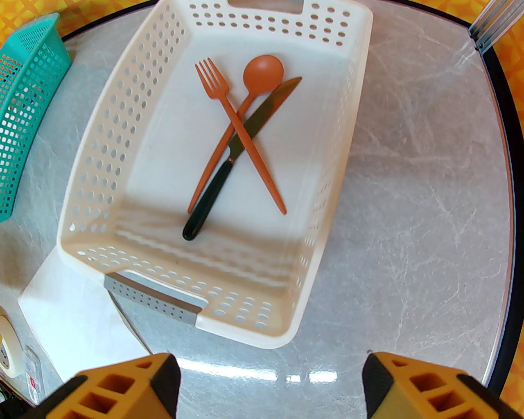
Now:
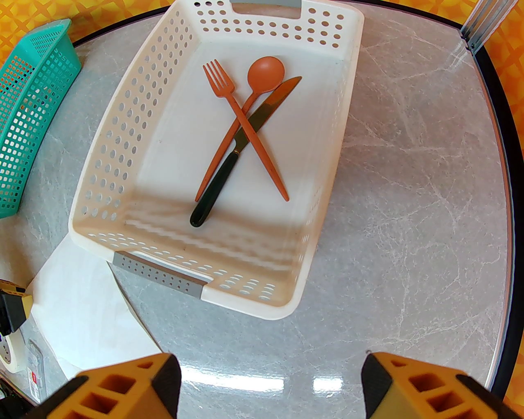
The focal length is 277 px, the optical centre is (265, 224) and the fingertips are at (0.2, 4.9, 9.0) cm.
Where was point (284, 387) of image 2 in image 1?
[279, 397]
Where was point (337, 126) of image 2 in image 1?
[342, 134]
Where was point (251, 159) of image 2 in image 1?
[246, 168]
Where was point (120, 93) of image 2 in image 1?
[105, 98]
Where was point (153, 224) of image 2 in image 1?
[145, 235]
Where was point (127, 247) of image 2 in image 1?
[118, 266]
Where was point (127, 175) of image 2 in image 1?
[115, 184]
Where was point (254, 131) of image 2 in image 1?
[249, 137]
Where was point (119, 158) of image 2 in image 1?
[107, 168]
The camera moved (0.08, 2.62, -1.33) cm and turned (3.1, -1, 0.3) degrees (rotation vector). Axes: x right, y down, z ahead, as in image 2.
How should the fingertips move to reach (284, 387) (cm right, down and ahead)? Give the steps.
Same point in image 1: (279, 397)
Lens distortion: too large to triangulate
Estimated depth ≈ 24.6 cm
Right of the camera ≈ 2.0 cm
Down from the camera ≈ 16.7 cm
Offset = (right, down, depth) - fingertips = (2.0, 16.7, 24.6) - (0.2, 4.9, 9.0) = (1.8, 11.8, 15.6) cm
Would the fingertips close on that exact spot? no
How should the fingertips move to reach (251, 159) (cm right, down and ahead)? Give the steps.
Same point in image 1: (246, 168)
Lens distortion: small
Corrected for the turn = (246, 168) rotated by (-3.1, 1, -0.3) degrees = (251, 184)
Disparity in y = 184 - 159 = 25 px
Pixels from centre = 184 - 224 = -40 px
Depth = (focal length * move down - pixels from centre * move ahead) / disparity = (277 * 2.62 - (-40) * (-1.33)) / 25 = (725.74 - 53.2) / 25 = 672.54 / 25 = 26.9 cm
Right of the camera ≈ -1.4 cm
Down from the camera ≈ -6.5 cm
Offset = (right, down, depth) - fingertips = (-1.4, -6.5, 26.9) - (0.2, 4.9, 9.0) = (-1.6, -11.4, 17.9) cm
Would the fingertips close on that exact spot? no
